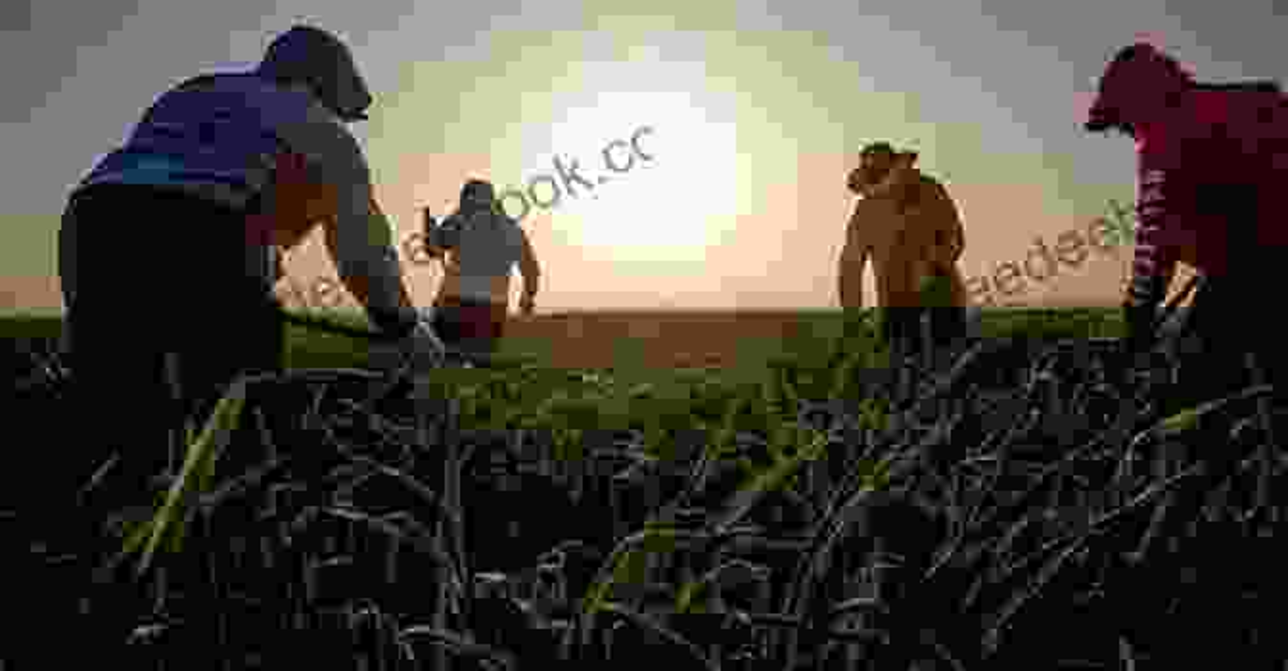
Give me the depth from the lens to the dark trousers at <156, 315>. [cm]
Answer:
319.1
